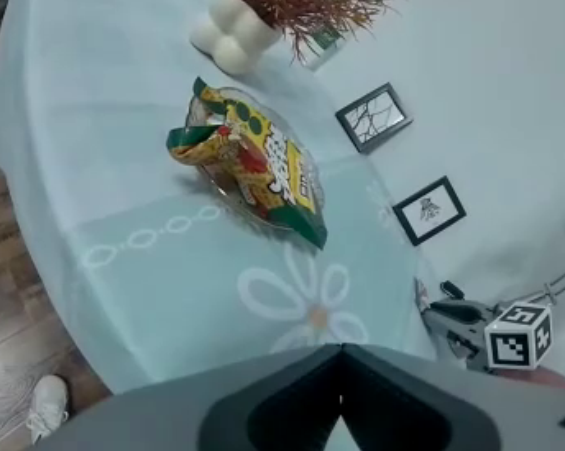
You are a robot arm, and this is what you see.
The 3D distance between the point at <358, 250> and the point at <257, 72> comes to 30.9 centimetres.
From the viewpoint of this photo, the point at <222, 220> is 19.5 centimetres away.
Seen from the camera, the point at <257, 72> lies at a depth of 35.7 centimetres.
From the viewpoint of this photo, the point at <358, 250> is 32.9 centimetres away.
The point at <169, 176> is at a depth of 17.9 centimetres.
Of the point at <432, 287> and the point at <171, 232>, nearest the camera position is the point at <171, 232>.
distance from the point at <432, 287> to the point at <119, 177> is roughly 60.1 centimetres
